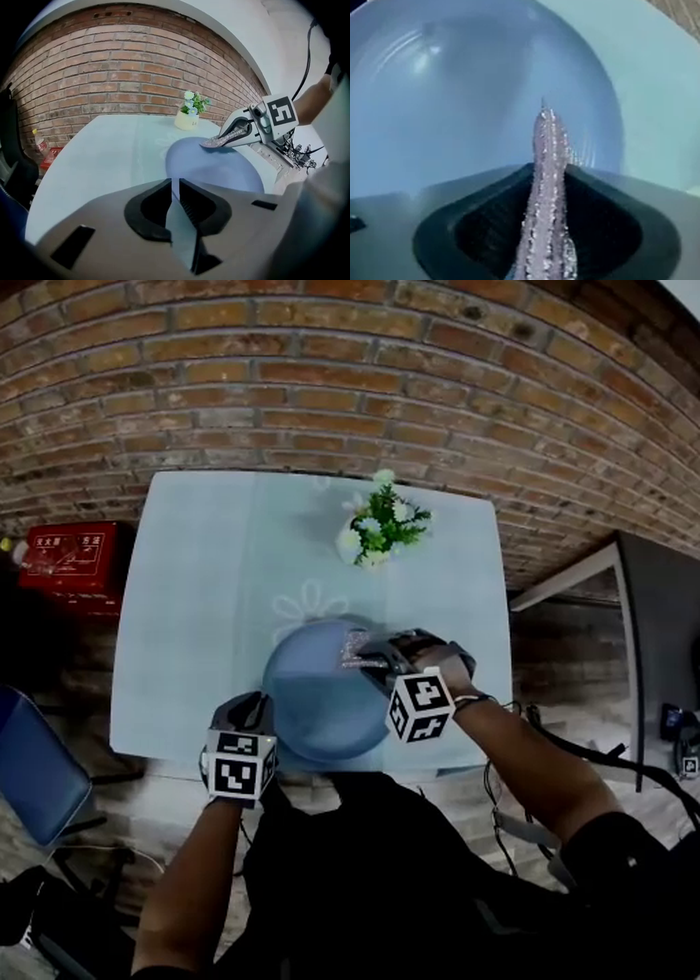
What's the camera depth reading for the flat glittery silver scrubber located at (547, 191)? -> The camera is 4 inches from the flat glittery silver scrubber located at (547, 191).
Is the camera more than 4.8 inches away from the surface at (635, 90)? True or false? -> True
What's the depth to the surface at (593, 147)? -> The camera is 7 inches from the surface at (593, 147).
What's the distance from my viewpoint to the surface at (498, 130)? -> 7 inches, roughly.
